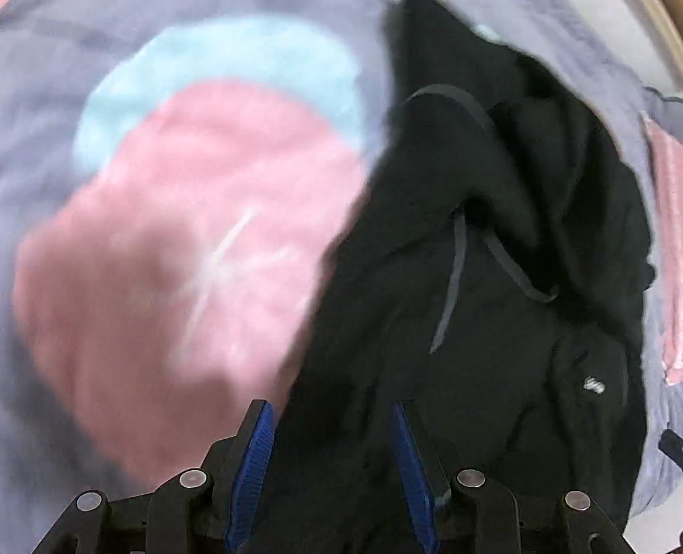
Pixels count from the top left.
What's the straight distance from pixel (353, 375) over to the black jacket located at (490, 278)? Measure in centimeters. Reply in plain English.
Straight-line distance, pixel (353, 375) to the black jacket located at (490, 278): 12.8 cm.
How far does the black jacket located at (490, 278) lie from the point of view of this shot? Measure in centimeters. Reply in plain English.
Relative to the camera, the black jacket located at (490, 278) sits at a depth of 24.6 cm.
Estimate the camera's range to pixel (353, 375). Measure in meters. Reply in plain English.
Pixel (353, 375) is at a depth of 0.185 m.
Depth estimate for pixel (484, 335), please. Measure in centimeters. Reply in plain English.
In camera coordinates, pixel (484, 335) has a depth of 23.7 cm.
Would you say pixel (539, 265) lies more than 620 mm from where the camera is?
Nope
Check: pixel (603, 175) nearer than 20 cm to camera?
Nope
